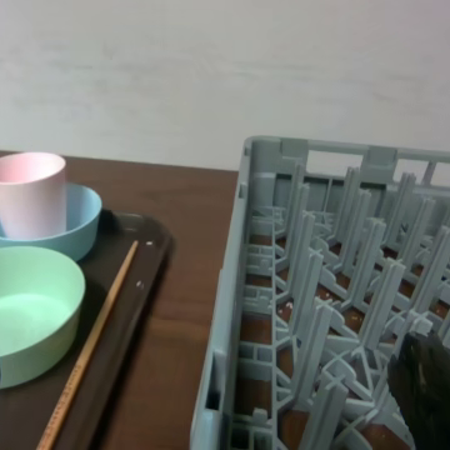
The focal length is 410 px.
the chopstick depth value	27.4 cm
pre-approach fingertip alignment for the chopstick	left by 8.0 cm / down by 14.3 cm
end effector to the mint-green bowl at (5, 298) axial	21.0 cm
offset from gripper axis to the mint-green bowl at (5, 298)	left by 15.5 cm / down by 12.7 cm
